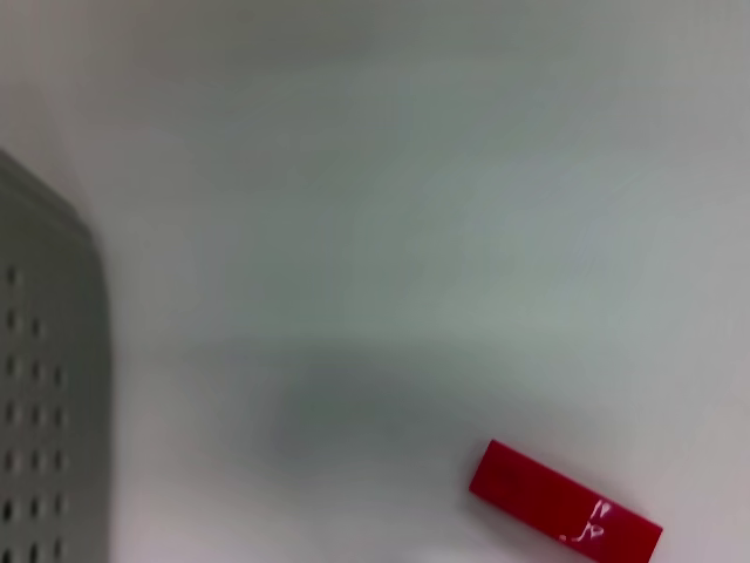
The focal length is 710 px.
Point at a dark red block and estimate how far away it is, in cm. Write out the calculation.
Pixel: (566, 510)
Edge pixels: (551, 536), (578, 484)
Apparent size = √((578 - 551)² + (536 - 484)²) = 59 px
Physical size ≈ 1.5 cm
Depth = focal length × physical size / apparent size = 710 × 1.5 / 59 = 18.1 cm
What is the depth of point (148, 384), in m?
0.215
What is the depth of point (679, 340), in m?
0.203
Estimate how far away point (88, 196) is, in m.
0.231
